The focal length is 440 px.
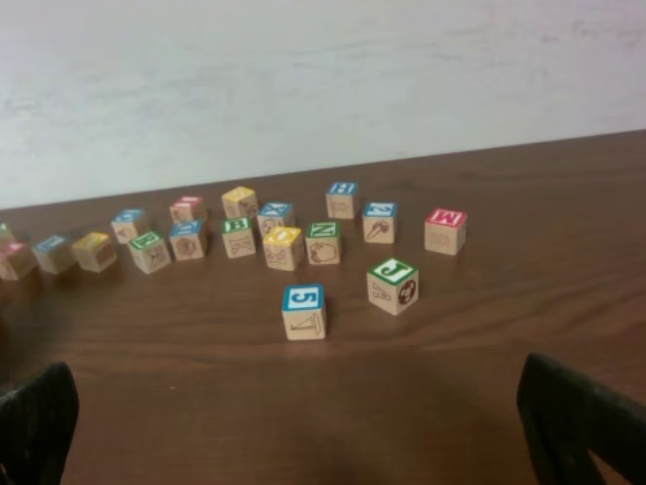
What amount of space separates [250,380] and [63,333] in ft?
0.641

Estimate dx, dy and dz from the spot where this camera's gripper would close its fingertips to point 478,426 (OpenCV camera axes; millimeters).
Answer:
(99, 74, 169)

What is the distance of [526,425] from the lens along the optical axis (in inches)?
3.82

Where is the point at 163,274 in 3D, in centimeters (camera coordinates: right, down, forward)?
(-16.4, 3.2, 43.7)

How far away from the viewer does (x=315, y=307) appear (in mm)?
322

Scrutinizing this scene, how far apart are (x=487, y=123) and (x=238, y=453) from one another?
511 millimetres

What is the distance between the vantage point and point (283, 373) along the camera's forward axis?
0.311 m

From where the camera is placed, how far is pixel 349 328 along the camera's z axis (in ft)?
1.131

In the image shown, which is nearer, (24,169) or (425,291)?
(425,291)

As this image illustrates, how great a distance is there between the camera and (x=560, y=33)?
538 millimetres

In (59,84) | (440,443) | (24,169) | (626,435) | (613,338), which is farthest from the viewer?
(24,169)

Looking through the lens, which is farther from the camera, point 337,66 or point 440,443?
point 337,66

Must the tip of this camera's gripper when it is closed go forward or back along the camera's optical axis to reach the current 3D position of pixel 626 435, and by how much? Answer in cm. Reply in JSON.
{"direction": "back", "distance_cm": 2.5}

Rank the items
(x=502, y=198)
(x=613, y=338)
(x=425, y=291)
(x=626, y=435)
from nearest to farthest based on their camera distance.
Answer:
(x=626, y=435) < (x=613, y=338) < (x=425, y=291) < (x=502, y=198)

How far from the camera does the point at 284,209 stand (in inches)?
17.92

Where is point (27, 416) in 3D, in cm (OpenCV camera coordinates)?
(-5.2, 3.1, 7.3)

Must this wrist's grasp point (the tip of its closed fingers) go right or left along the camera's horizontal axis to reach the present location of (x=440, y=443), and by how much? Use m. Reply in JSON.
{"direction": "right", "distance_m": 0.075}

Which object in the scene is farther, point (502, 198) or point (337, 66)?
point (337, 66)

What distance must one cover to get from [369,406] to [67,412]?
224 mm

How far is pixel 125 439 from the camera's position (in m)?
0.278

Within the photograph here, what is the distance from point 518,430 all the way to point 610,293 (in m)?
0.156

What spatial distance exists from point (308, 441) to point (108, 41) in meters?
0.517

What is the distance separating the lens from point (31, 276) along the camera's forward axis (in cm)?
46.3

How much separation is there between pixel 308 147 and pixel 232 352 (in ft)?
1.133

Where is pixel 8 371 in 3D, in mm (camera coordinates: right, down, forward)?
(-262, 108, 343)

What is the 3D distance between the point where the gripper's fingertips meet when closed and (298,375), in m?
0.224

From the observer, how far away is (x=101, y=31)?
20.17 inches
